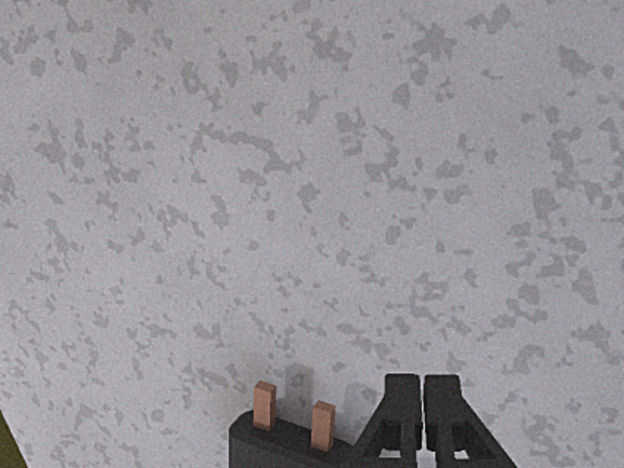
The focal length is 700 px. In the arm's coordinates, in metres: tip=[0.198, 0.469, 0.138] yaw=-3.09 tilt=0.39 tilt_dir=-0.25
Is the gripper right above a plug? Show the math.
Plug: at (285, 452)
Going straight down, the gripper lands at: (486, 273)
Offset right in the picture: about -0.059 m
Offset up in the picture: about -0.071 m
Picture right, in the arm's axes = (cos(yaw), sin(yaw)) = (cos(-3.09), sin(-3.09)) = (-0.999, -0.052)
Picture up, in the arm's axes = (-sin(yaw), cos(yaw)) = (0.052, -0.999)
Move = offset right * picture right + offset up * picture up = -0.059 * (-0.999, -0.052) + (-0.071) * (0.052, -0.999) = (0.055, 0.074) m
New position = tip + move = (0.198, 0.469) + (0.055, 0.074) = (0.253, 0.543) m
Length of the move = sqrt(0.055^2 + 0.074^2) = 0.092 m
Lined up (within 0.02 m)? 0.092 >= 0.02, so no
